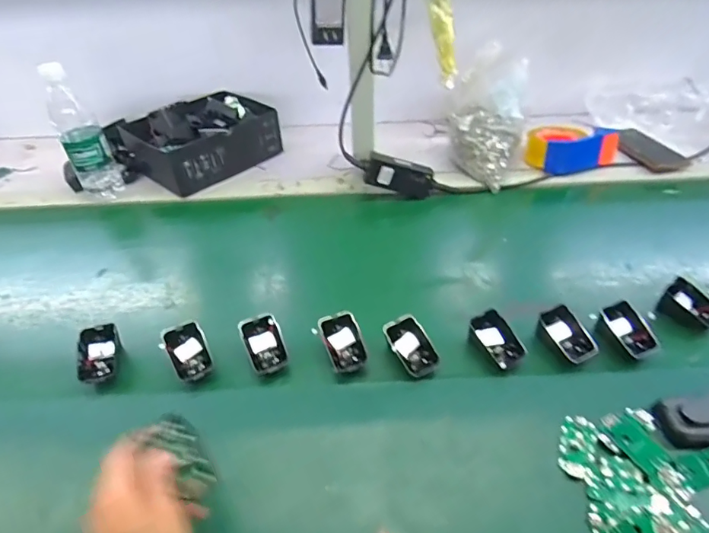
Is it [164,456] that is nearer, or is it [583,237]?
[164,456]

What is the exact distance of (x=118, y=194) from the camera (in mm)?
856

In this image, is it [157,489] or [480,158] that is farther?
[480,158]

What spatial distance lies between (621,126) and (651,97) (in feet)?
0.274

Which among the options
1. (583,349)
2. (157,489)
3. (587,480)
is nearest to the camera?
(157,489)

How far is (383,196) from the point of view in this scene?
84.1 centimetres

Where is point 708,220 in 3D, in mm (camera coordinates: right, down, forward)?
(614, -80, 806)

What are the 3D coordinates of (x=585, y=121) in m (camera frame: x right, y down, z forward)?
(0.534, -0.335, 1.075)

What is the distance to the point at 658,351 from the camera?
0.555 meters

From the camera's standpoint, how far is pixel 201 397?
1.782 ft

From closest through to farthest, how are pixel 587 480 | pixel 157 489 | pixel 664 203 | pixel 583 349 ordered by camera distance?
pixel 157 489
pixel 587 480
pixel 583 349
pixel 664 203

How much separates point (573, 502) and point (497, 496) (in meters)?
0.069

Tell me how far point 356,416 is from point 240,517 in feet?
0.509

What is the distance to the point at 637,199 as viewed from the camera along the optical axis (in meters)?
0.839

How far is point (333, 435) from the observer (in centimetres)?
50.8

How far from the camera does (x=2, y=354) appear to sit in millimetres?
599

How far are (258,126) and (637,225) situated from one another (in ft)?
2.399

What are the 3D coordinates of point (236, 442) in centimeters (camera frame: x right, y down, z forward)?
(-13.0, 19.3, 51.0)

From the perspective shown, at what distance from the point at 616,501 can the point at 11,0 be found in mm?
1279

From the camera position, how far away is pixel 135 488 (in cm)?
36.0

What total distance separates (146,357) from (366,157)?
46.4 cm

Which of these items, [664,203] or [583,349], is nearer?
[583,349]

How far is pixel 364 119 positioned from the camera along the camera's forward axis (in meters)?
0.759
